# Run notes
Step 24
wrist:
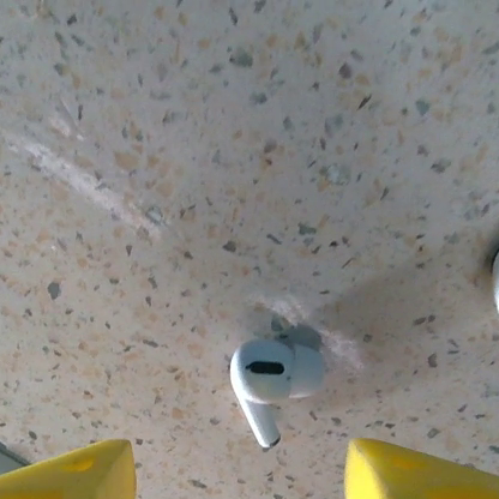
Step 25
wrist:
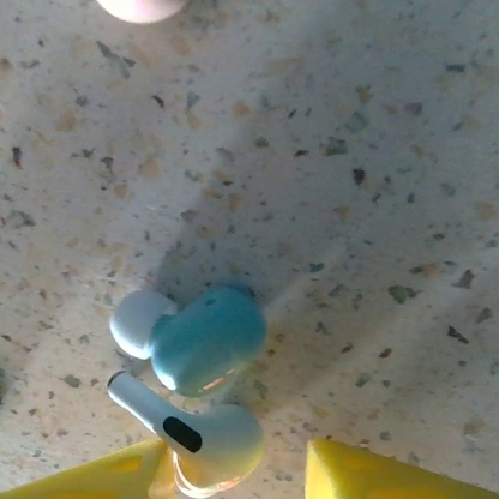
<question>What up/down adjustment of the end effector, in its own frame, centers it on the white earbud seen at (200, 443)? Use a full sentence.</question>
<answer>In the eye-in-hand camera, the up/down gap between the gripper's aim and the white earbud seen at (200, 443) is 0.4 inches up.</answer>
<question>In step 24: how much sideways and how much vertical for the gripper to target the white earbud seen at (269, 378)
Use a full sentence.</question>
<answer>To line the gripper up with the white earbud seen at (269, 378), it should move 0.3 inches right and 0.2 inches up.</answer>
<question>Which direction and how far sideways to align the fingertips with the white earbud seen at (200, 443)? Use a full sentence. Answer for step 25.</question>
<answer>The side-to-side move that centers the gripper on the white earbud seen at (200, 443) is 0.3 inches left.</answer>
